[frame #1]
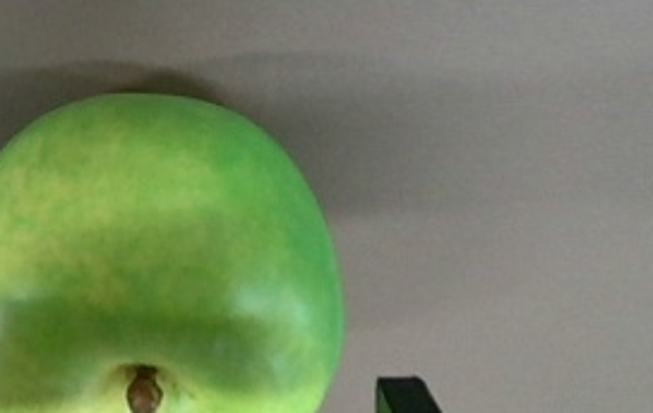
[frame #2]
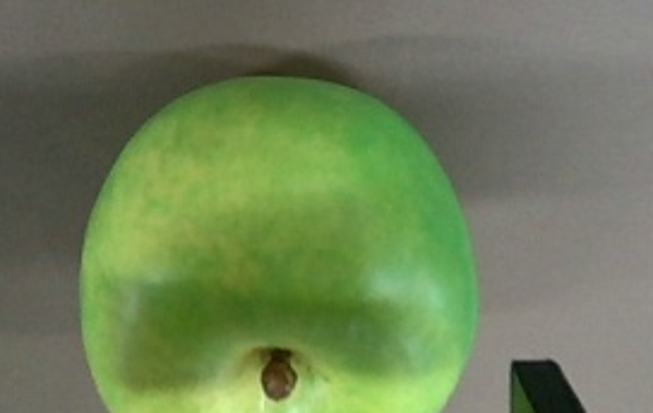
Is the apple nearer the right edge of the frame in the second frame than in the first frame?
Yes
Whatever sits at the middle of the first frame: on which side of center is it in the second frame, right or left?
Right
